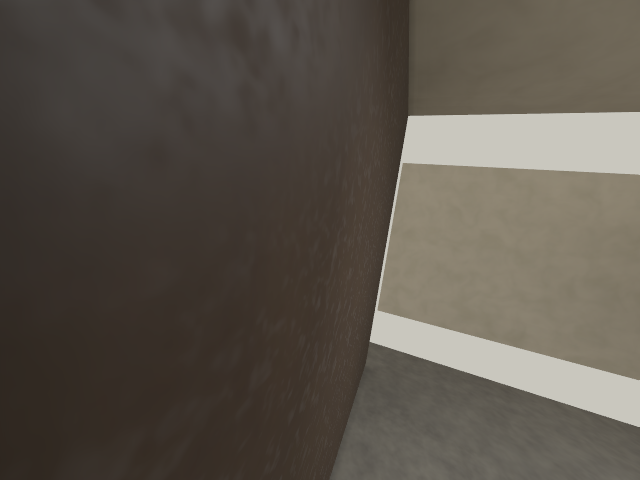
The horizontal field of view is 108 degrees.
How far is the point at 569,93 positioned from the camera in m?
2.007

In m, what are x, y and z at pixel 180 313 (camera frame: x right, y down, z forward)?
(-0.156, 0.082, 0.258)

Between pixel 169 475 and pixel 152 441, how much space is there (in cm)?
7.4

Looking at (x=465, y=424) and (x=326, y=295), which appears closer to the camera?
(x=326, y=295)

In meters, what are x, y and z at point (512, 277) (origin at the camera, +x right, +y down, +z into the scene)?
(3.512, 0.684, 4.217)

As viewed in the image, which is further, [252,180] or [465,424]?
[465,424]

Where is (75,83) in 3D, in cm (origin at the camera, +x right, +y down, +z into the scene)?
(-16.1, -10.3, 15.3)

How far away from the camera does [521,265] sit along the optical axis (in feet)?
13.659

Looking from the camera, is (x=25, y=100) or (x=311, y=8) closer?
(x=25, y=100)

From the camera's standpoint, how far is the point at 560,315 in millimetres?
3997

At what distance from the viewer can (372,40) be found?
2.605 ft

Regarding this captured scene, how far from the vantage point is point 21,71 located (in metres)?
0.132

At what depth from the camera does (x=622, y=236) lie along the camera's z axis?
3690 millimetres

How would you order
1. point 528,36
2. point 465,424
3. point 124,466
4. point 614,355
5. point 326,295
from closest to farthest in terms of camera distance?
1. point 124,466
2. point 326,295
3. point 528,36
4. point 465,424
5. point 614,355

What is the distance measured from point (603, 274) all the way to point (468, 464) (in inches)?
161.78

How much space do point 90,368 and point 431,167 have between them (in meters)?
5.277

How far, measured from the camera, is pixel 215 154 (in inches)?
10.48

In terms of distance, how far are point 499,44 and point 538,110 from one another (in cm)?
117.1

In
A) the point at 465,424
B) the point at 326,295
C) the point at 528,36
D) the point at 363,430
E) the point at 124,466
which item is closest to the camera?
the point at 124,466

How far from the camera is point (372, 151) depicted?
3.665 ft

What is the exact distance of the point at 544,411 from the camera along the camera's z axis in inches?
104.70

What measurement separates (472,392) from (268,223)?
3628 millimetres

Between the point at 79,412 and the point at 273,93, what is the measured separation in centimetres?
41.0
